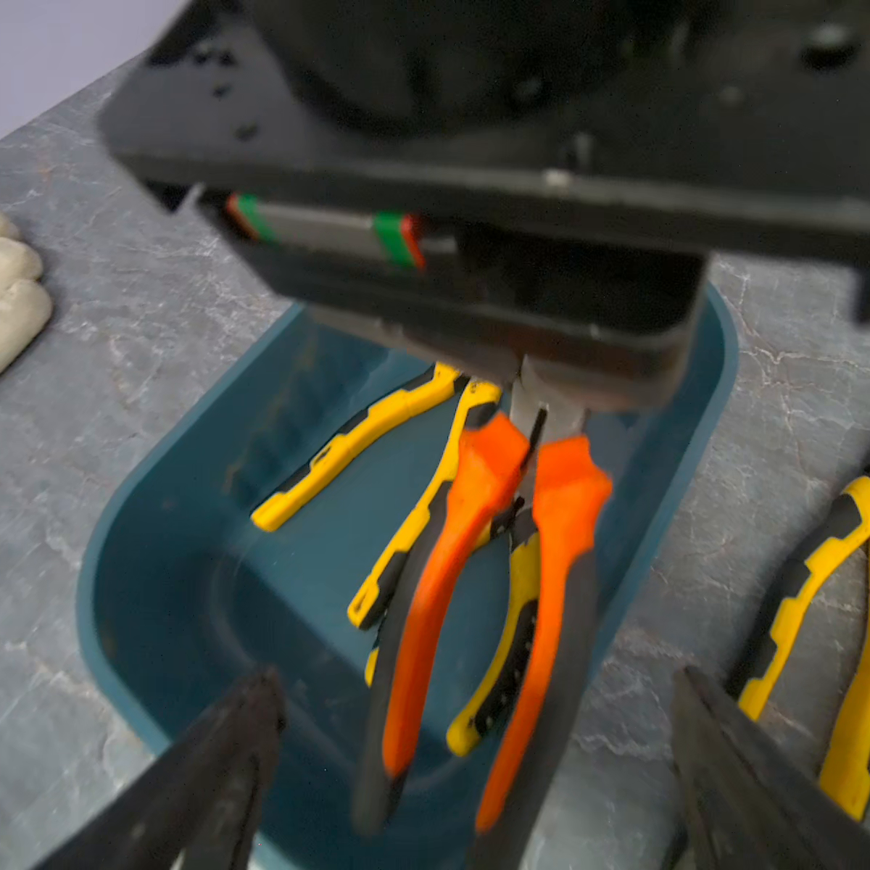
1. Say whether the arm needs to shift left or right to align with the orange-and-black pliers @ (558,574).
right
